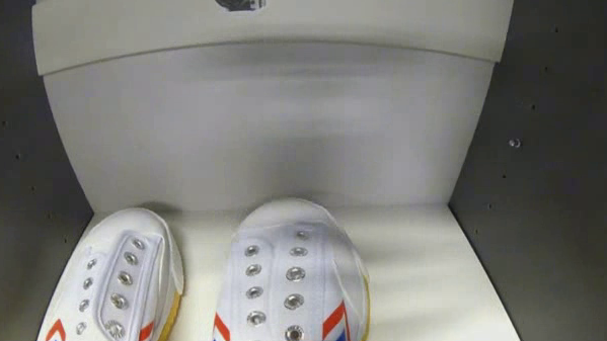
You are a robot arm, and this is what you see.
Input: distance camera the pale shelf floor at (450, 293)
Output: around 0.194 m
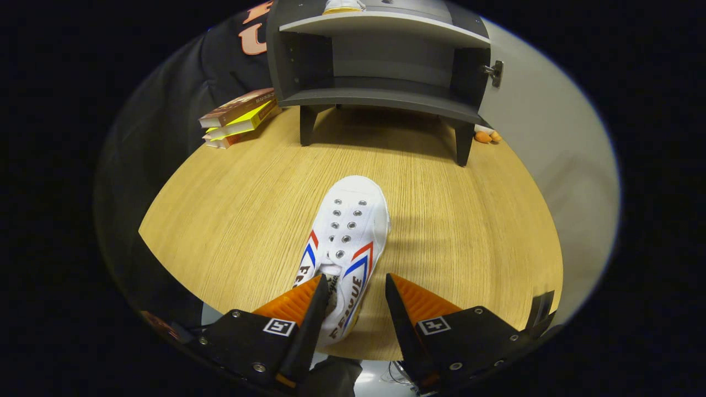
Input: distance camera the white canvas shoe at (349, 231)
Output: around 0.167 m
